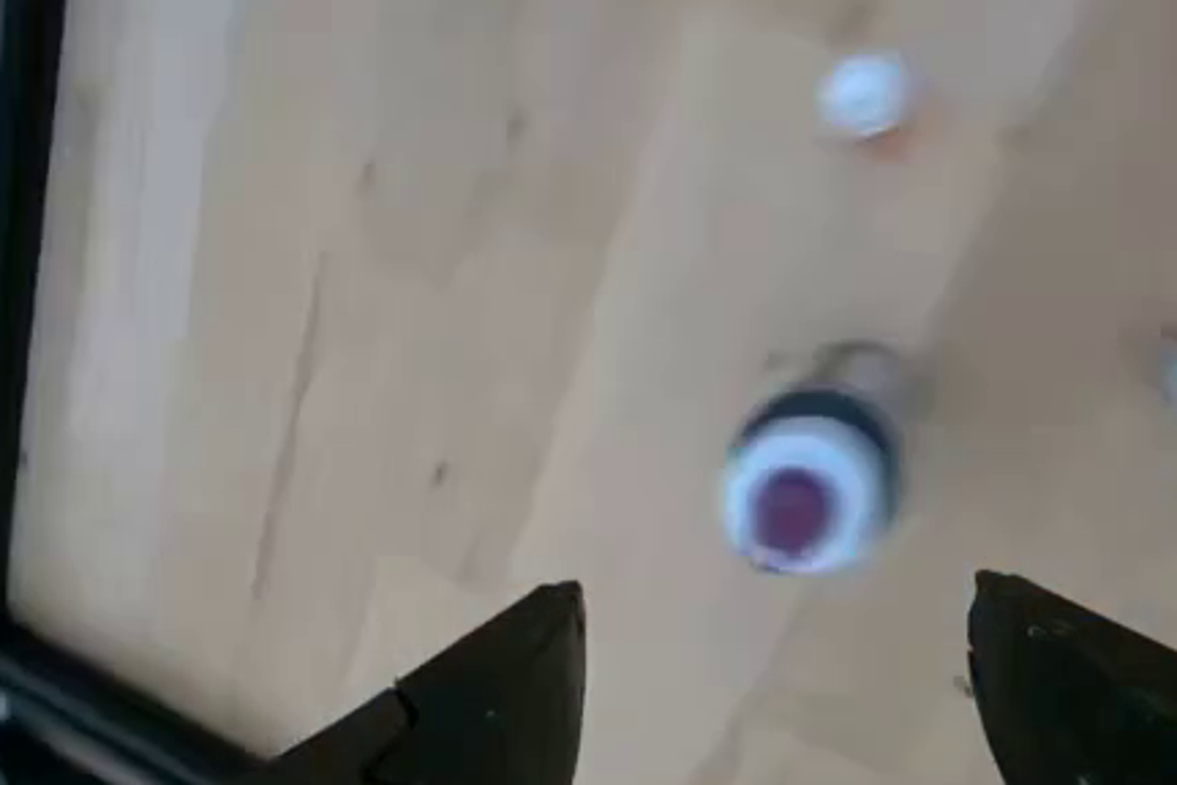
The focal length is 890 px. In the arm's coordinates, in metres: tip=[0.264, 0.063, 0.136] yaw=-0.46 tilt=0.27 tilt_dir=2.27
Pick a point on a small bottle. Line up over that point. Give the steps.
Small bottle: at (810, 475)
Where the gripper would land: (824, 470)
Gap right in the picture ≈ -0.003 m
Gap up in the picture ≈ -0.001 m
Picture right, in the arm's axes = (cos(yaw), sin(yaw)) = (cos(-0.46), sin(-0.46)) = (0.896, -0.444)
Picture up, in the arm's axes = (-sin(yaw), cos(yaw)) = (0.444, 0.896)
Move = gap right × picture right + gap up × picture up = -0.003 × (0.896, -0.444) + (-0.001) × (0.444, 0.896) = (-0.003, 0.000) m
New position = tip + move = (0.264, 0.063) + (-0.003, 0.000) = (0.261, 0.063) m
Length of the move = √((-0.003)² + 0.000²) = 0.003 m
Lined up already (within 0.02 m)? 0.003 < 0.02, so yes
